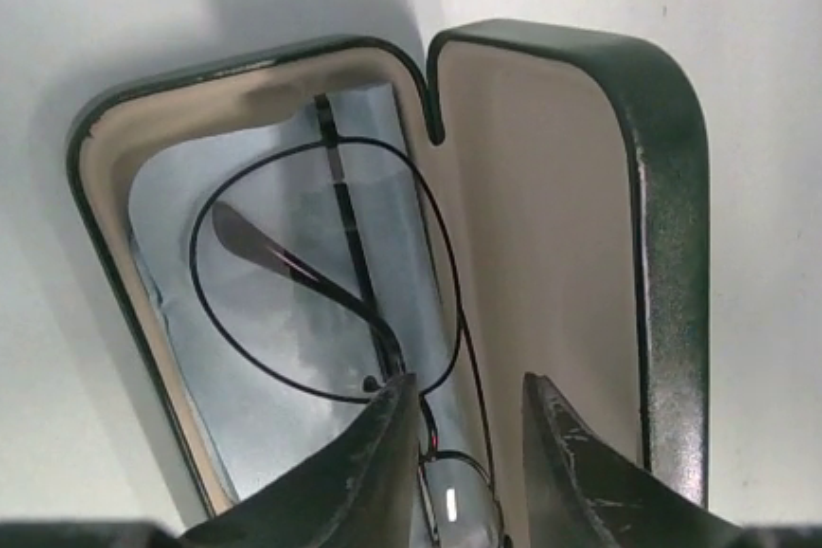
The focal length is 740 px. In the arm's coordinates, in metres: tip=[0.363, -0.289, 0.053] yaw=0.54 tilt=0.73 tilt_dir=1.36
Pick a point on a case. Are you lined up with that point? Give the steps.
Case: at (555, 139)
Where the gripper would land if it went straight down: (388, 312)
Gap right in the picture ≈ 0.003 m
Gap up in the picture ≈ 0.051 m
Picture right, in the arm's axes = (cos(yaw), sin(yaw)) = (cos(0.54), sin(0.54)) = (0.858, 0.514)
Picture up, in the arm's axes = (-sin(yaw), cos(yaw)) = (-0.514, 0.858)
Move = gap right * picture right + gap up * picture up = 0.003 * (0.858, 0.514) + 0.051 * (-0.514, 0.858) = (-0.024, 0.045) m
Goal = tip + move = (0.363, -0.289) + (-0.024, 0.045) = (0.339, -0.244) m
Distance to move = sqrt((-0.024)^2 + 0.045^2) = 0.051 m
Lined up (within 0.02 m)? 0.051 >= 0.02, so no
